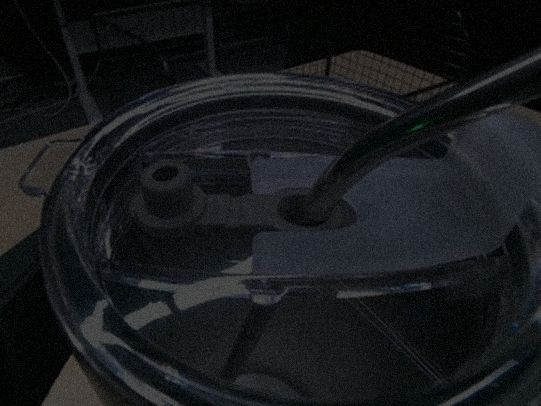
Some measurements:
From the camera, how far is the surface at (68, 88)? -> 7 feet
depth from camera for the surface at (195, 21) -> 7 feet
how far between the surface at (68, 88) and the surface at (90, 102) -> 1 foot
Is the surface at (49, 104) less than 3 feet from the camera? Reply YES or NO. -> NO
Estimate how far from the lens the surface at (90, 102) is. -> 6 feet
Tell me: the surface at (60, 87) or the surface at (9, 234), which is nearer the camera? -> the surface at (9, 234)
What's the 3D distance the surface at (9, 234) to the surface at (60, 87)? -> 7 feet
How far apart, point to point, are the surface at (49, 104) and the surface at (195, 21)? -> 3 feet
